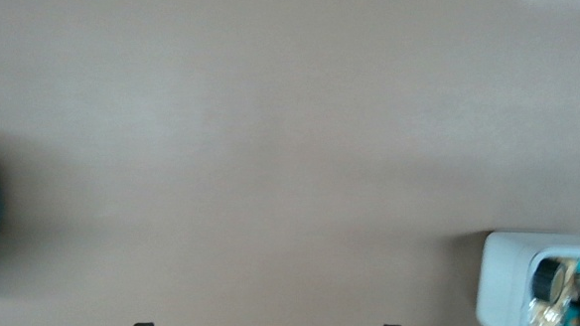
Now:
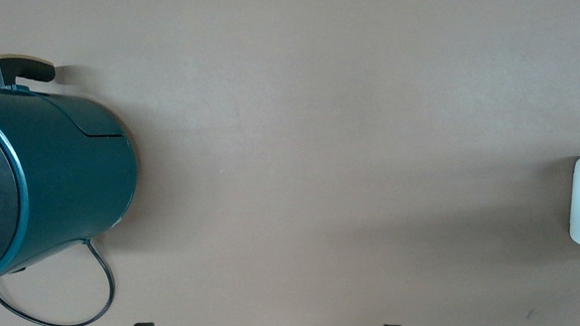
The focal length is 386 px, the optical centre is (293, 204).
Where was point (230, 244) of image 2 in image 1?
[107, 297]
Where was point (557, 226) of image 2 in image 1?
[464, 300]
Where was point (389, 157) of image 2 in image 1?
[289, 215]
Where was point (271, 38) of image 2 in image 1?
[163, 72]
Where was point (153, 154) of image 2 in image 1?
[21, 190]
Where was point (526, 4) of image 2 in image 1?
[444, 65]
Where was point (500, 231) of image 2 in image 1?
[404, 302]
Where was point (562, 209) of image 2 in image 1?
[470, 283]
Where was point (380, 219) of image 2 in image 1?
[276, 280]
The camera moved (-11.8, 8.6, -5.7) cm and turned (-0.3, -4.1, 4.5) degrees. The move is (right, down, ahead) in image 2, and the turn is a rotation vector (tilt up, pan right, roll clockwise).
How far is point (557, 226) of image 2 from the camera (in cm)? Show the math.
Same point in image 1: (464, 300)
Lens distortion: small
Without the rotation = (464, 300) rotated by (0.3, 4.1, -4.5) degrees = (505, 286)
Disparity in y = 286 - 226 = 60 px
Pixels from centre = 286 - 204 = 82 px
Depth = (focal length * move down - pixels from centre * move ahead) / disparity = (386 * 8.6 - 82 * (-5.7)) / 60 = (3319.6 - (-467.4)) / 60 = 3787 / 60 = 63.1 cm
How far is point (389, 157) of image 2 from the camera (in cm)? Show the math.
Same point in image 1: (289, 215)
Lens distortion: small
Without the rotation = (289, 215) rotated by (0.3, 4.1, -4.5) degrees = (317, 212)
Disparity in x = 317 - 389 = -72 px
Pixels from centre = 317 - 293 = 24 px
Depth = (focal length * move right - pixels from centre * move ahead) / disparity = (386 * (-11.8) - 24 * (-5.7)) / (-72) = (-4554.8 - (-136.8)) / (-72) = -4418 / (-72) = 61.4 cm
